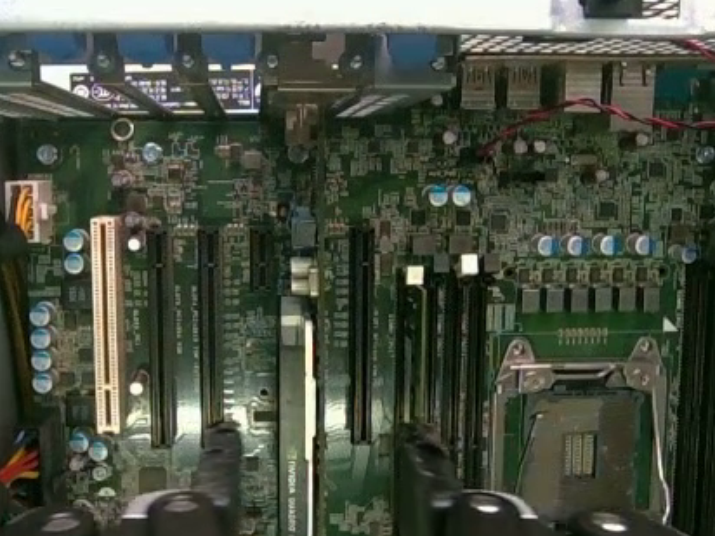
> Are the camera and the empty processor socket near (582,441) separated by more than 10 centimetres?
Yep
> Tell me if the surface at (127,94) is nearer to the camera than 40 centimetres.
Yep
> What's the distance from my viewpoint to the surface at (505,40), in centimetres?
22.4
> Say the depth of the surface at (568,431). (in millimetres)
305
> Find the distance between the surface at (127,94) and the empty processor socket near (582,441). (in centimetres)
23.4
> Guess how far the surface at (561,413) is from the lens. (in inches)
11.9
